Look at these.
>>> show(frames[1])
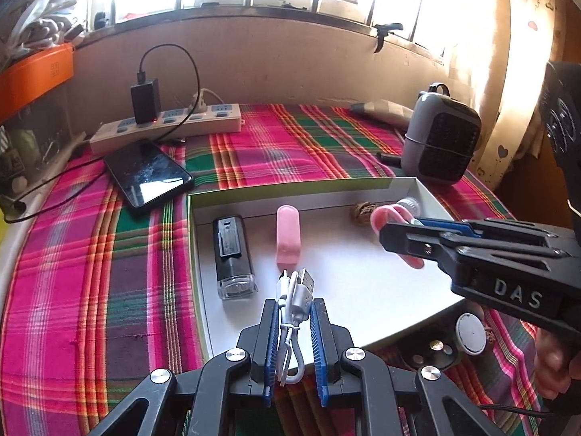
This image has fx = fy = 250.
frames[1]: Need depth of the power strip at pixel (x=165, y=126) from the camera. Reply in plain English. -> Along the camera's viewing axis, the power strip at pixel (x=165, y=126) is 297 millimeters out.
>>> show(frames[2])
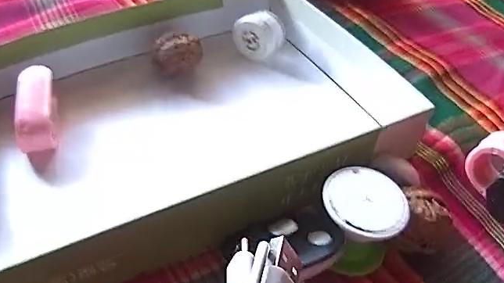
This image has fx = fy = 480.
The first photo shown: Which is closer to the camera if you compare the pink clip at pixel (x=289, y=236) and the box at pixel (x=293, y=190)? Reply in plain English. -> From the camera's viewpoint, the closer of the pink clip at pixel (x=289, y=236) and the box at pixel (x=293, y=190) is the pink clip.
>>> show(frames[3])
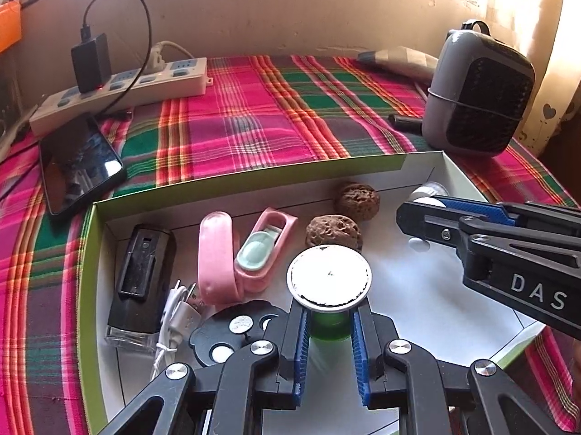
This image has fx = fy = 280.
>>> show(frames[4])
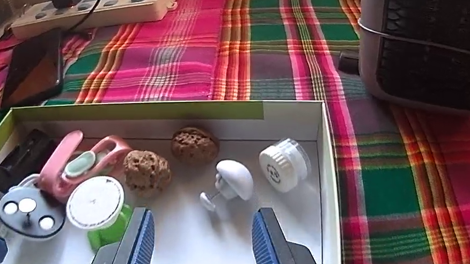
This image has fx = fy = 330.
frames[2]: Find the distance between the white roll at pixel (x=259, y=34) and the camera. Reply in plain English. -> Relative to the camera, the white roll at pixel (x=259, y=34) sits at a depth of 268 millimeters.
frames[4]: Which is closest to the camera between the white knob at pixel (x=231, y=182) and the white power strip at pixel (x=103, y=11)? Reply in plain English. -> In the comparison between the white knob at pixel (x=231, y=182) and the white power strip at pixel (x=103, y=11), the closer to the camera is the white knob.
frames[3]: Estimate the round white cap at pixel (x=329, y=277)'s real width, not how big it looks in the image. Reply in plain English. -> The real width of the round white cap at pixel (x=329, y=277) is roughly 34 millimeters.
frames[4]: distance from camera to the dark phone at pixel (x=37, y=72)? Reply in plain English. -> Seen from the camera, the dark phone at pixel (x=37, y=72) lies at a depth of 329 millimeters.
